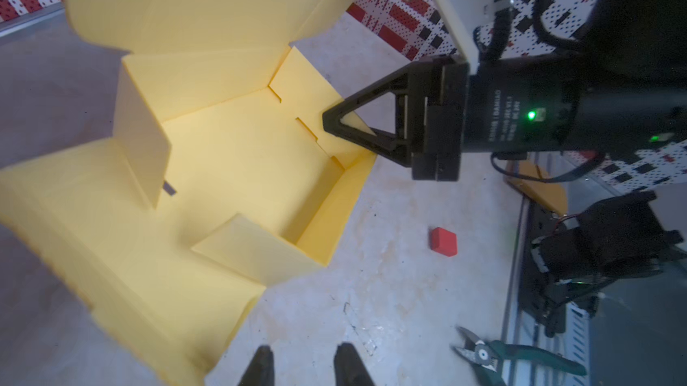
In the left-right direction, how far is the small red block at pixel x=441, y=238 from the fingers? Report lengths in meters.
Right by 0.194 meters
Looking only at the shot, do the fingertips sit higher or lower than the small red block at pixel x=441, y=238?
Lower
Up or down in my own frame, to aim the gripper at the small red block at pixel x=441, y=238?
Down
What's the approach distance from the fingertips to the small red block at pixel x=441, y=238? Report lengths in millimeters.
260 millimeters
